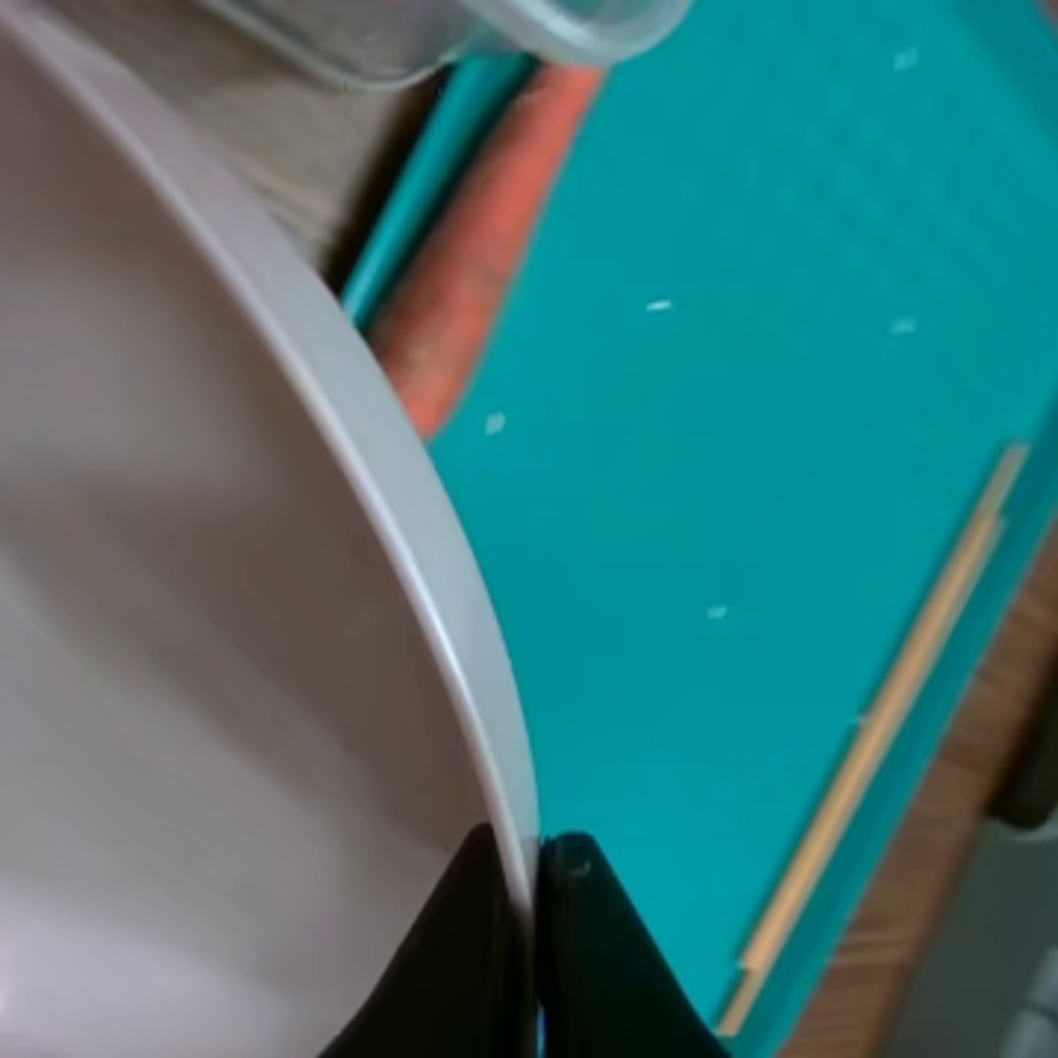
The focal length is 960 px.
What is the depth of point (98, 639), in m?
0.104
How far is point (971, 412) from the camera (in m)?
0.369
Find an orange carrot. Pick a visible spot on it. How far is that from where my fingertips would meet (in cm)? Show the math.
Where the fingertips would meet: pixel (522, 868), depth ≈ 9.5 cm
Orange carrot: pixel (442, 310), depth ≈ 22.8 cm
Forward = object depth − fingertip depth = 22.8 − 9.5 = 13.3 cm
Right of the fingertips ≈ -2.0 cm
Down from the fingertips ≈ -8.6 cm
Distance = √(forward² + right² + down²) = √(13.3² + (-2.0)² + (-8.6)²) = 16.0 cm
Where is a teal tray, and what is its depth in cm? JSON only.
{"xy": [839, 292], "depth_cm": 31.9}
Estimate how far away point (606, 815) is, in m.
0.330
